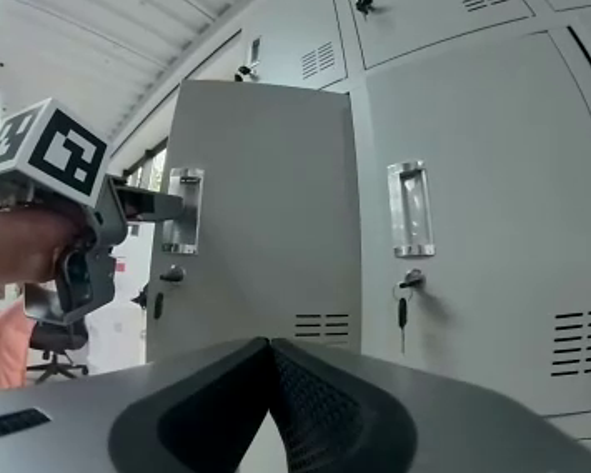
Depth of the surface at (312, 332) from the viewer? A rough figure will do. Tell me briefly.
Answer:
27 cm or so.
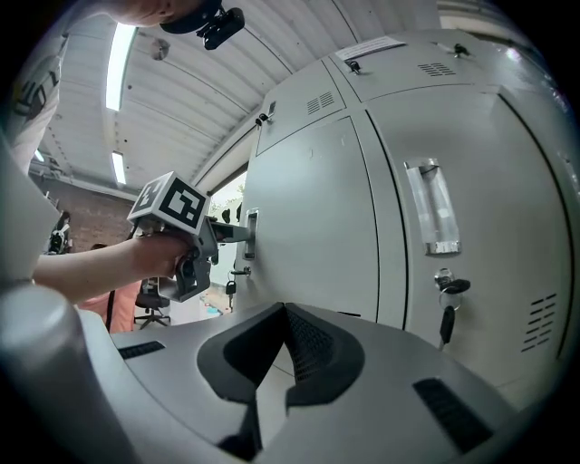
Depth of the surface at (247, 132) from the viewer? A rough figure will do. Tell me briefly.
Answer:
141 cm or so.
